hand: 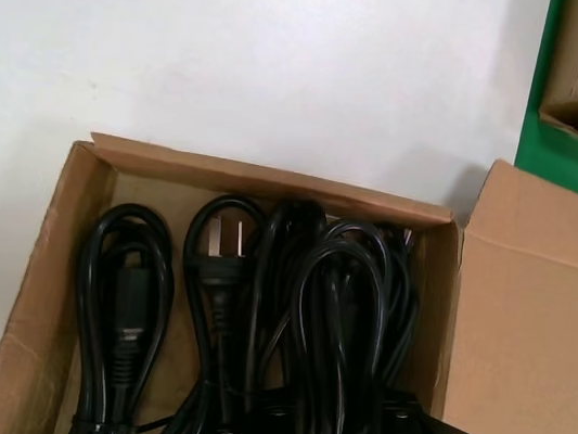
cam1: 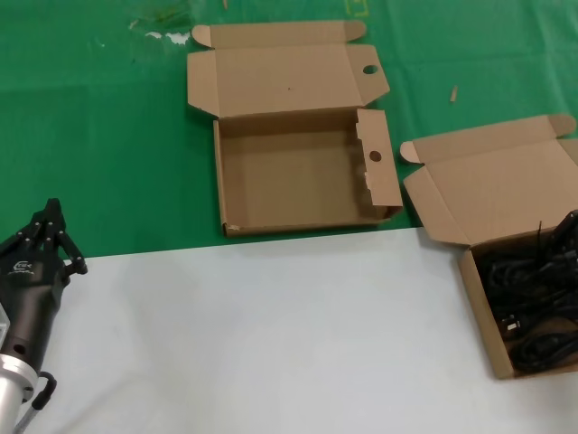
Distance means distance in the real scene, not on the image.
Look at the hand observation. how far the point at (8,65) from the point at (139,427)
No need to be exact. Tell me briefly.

Estimated: 193 millimeters.

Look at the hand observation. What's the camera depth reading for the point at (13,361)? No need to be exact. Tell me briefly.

Around 177 millimeters.

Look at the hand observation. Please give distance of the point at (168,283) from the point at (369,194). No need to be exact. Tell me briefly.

Somewhere around 106 millimeters.

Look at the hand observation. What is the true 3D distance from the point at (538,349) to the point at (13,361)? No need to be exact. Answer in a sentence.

That's roughly 272 millimeters.

